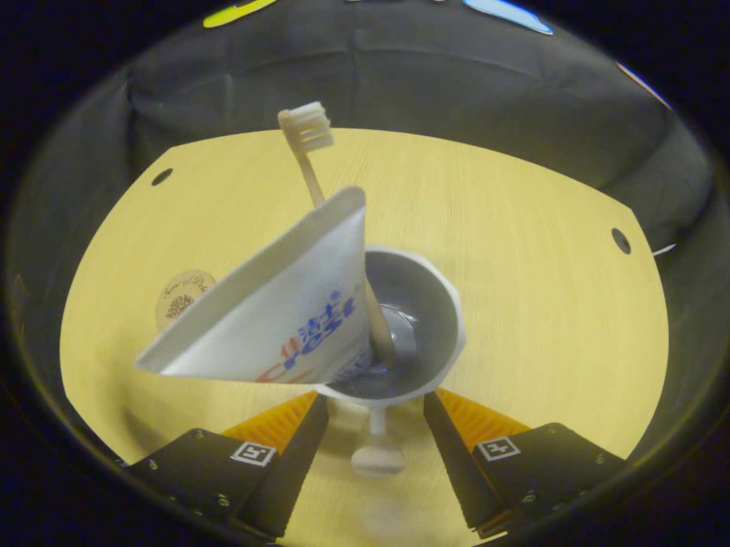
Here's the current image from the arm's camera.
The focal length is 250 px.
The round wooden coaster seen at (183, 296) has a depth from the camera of 8.1 in.
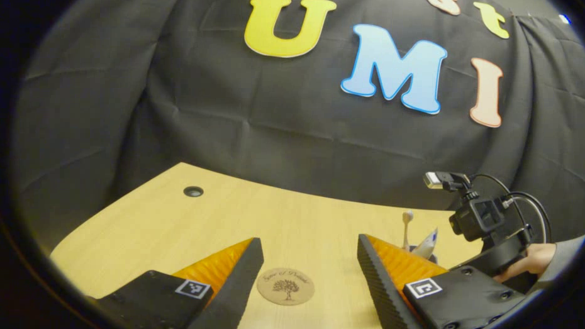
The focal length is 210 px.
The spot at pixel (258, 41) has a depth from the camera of 27.4 in.
